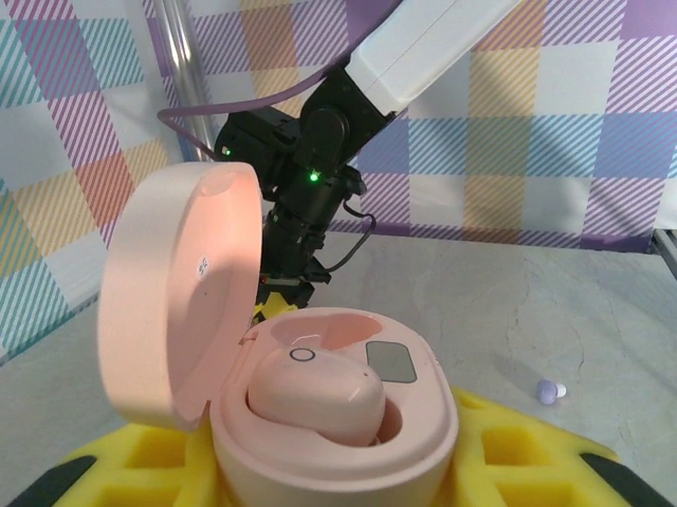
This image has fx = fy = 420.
Q: Suppose the seated earbud @ [328, 393] stays put and the lid @ [153, 326] is blown away from it. Would the lid @ [153, 326] drift to the right in the photo?
A: no
Q: Gust hitting the lid @ [153, 326] on its outward-facing side: would it move left or right in the photo?
A: right
